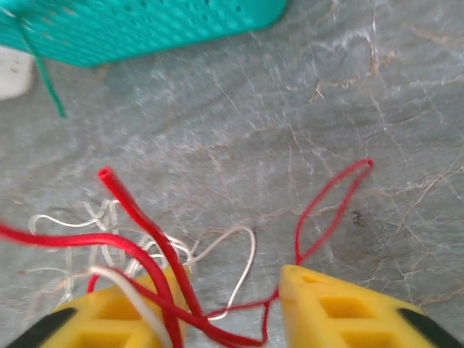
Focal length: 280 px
Prompt: Would a gripper entering from the right border of the photo reach the teal basket at (x=83, y=32) sooner than one entering from the left border?
Response: no

Prompt: If the robot kept only the right half of the image, would the part of the teal basket at (x=83, y=32) still be visible?
Response: no

